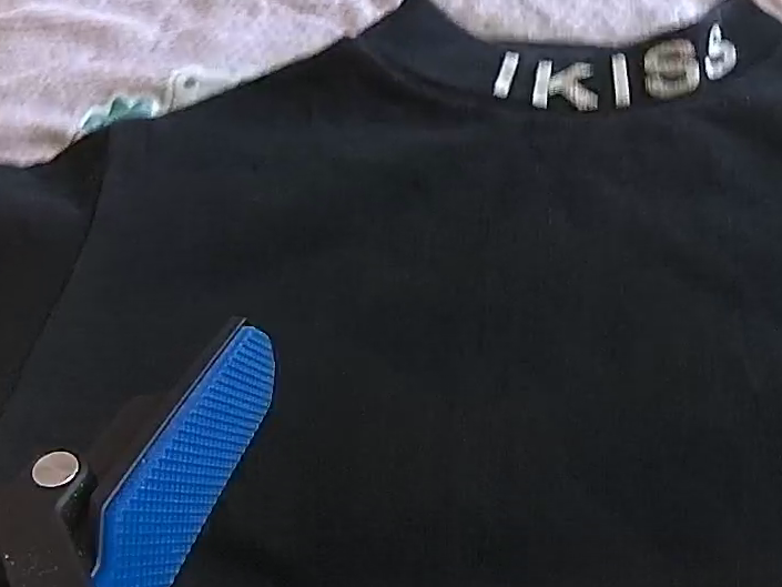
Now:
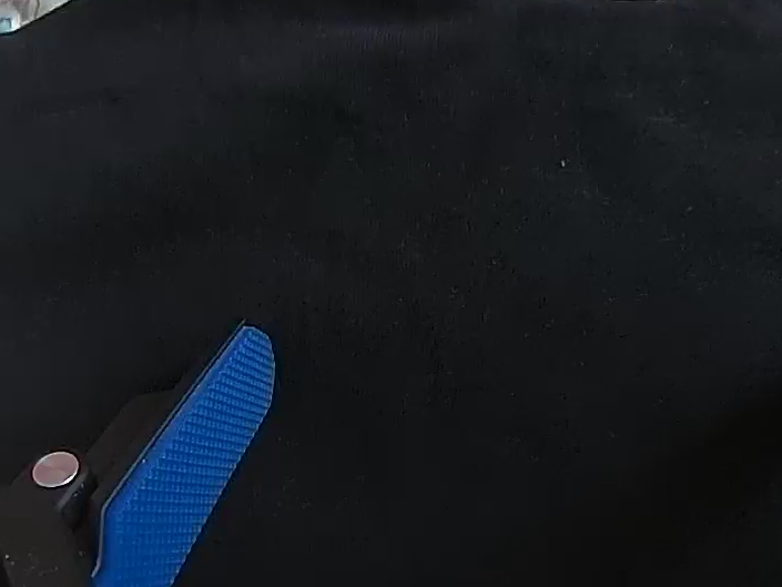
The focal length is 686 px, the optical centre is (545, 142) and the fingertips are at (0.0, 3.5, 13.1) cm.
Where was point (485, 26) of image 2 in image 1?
[503, 128]
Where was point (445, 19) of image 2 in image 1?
[478, 123]
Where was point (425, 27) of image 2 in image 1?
[466, 128]
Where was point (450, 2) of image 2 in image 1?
[481, 113]
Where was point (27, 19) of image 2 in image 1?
[168, 105]
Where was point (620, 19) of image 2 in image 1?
[586, 125]
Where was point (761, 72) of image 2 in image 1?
[673, 158]
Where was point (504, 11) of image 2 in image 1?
[514, 120]
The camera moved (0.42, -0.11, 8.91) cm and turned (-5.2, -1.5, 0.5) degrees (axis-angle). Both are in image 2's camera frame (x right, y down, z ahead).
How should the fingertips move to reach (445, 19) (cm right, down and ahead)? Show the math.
Match in image 1: (478, 123)
Lens distortion: small
With the camera's turn undone = (478, 123) rotated by (5.2, 1.5, -0.5) degrees = (495, 61)
Parallax in x = 495 - 445 = 50 px
Pixels from centre = 495 - 545 = -50 px
Depth = (focal length * move right - pixels from centre * move ahead) / parallax = (686 * 0.42 - (-50) * 8.91) / 50 = (288.12 - (-445.5)) / 50 = 733.62 / 50 = 14.7 cm
Right of the camera = (x - centre x) * depth / focal length = (445 - 545) * 14.7 / 686 = -2.1 cm
Down from the camera = (y - centre y) * depth / focal length = (19 - 142) * 14.7 / 686 = -2.6 cm
From the fingertips = (right, down, depth) - fingertips = (-2.1, -2.6, 14.7) - (0.0, 3.5, 13.1) = (-2.1, -6.1, 1.6) cm
Between the fingers? no
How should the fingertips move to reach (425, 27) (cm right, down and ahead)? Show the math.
Match in image 1: (466, 128)
Lens distortion: small
With the camera's turn undone = (466, 128) rotated by (5.2, 1.5, -0.5) degrees = (483, 66)
Parallax in x = 483 - 425 = 58 px
Pixels from centre = 483 - 545 = -62 px
Depth = (focal length * move right - pixels from centre * move ahead) / parallax = (686 * 0.42 - (-62) * 8.91) / 58 = (288.12 - (-552.42)) / 58 = 840.54 / 58 = 14.5 cm
Right of the camera = (x - centre x) * depth / focal length = (425 - 545) * 14.5 / 686 = -2.5 cm
Down from the camera = (y - centre y) * depth / focal length = (27 - 142) * 14.5 / 686 = -2.4 cm
From the fingertips = (right, down, depth) - fingertips = (-2.5, -2.4, 14.5) - (0.0, 3.5, 13.1) = (-2.5, -5.9, 1.4) cm
Between the fingers? no
